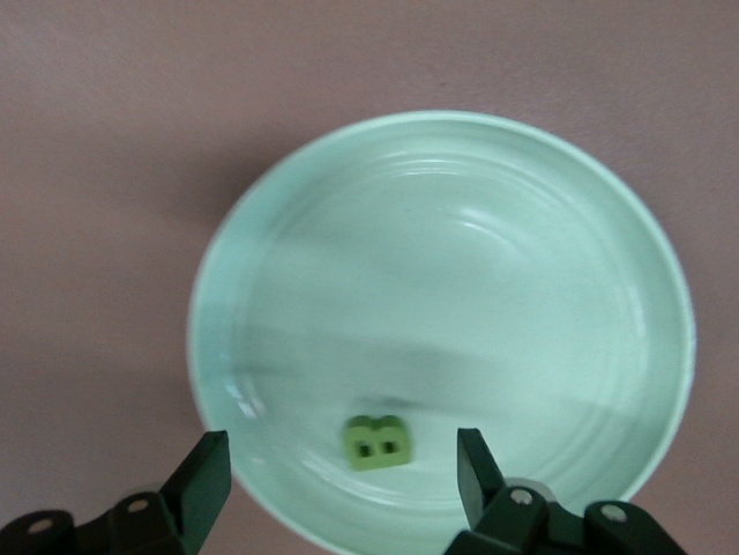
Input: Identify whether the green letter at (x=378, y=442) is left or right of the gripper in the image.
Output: right
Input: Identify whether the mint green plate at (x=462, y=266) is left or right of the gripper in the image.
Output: right
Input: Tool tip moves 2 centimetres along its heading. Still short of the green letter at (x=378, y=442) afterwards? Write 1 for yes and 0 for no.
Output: 1
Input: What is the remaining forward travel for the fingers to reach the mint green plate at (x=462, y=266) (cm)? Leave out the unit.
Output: 3.2
